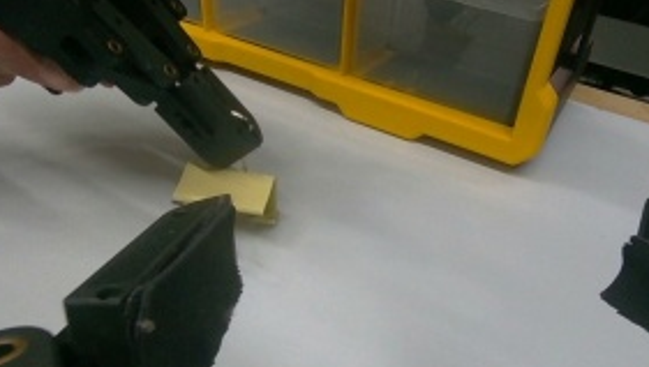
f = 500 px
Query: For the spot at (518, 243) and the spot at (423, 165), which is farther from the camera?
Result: The spot at (423, 165).
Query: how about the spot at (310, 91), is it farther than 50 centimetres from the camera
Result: No.
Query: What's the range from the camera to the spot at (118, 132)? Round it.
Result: Approximately 32 centimetres.
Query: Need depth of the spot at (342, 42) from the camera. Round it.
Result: Approximately 32 centimetres.
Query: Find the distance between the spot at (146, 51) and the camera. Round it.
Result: Approximately 20 centimetres.
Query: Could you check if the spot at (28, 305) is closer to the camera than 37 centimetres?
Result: Yes.
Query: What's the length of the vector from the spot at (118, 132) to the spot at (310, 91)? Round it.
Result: Approximately 12 centimetres.
